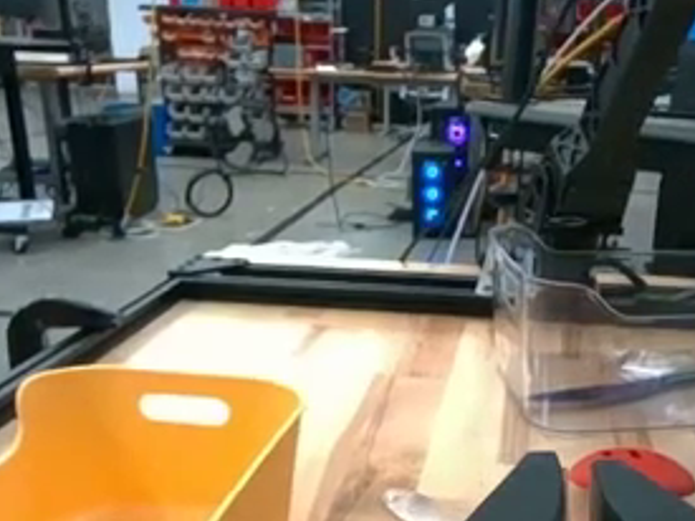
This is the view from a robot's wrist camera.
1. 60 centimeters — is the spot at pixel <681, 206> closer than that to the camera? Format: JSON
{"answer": false}
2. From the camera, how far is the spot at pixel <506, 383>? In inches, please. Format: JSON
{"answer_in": 23}
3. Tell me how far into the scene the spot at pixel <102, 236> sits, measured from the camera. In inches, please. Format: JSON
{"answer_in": 152}
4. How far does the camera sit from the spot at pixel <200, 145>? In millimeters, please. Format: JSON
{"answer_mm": 4690}
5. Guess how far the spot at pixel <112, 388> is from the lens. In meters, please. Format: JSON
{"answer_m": 0.45}
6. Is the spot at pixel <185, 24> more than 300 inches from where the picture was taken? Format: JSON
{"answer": false}
